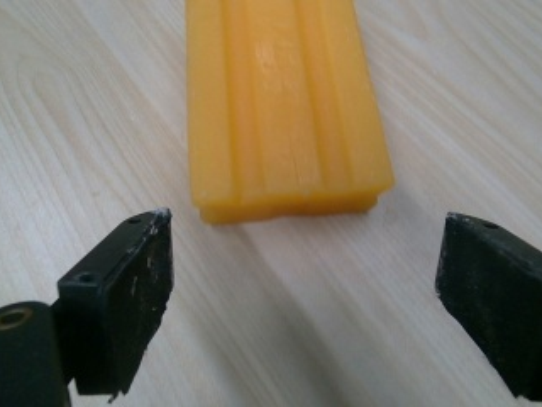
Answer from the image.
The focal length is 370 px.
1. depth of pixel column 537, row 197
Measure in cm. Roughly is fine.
I'd say 17cm.
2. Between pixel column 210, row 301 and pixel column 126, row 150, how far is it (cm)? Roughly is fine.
Straight line: 8cm.
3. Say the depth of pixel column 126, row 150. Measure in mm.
165mm.
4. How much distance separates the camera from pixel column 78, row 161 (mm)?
The depth is 162mm.
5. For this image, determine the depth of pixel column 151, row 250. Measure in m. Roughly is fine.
About 0.08m from the camera.
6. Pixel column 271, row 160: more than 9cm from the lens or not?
Yes.
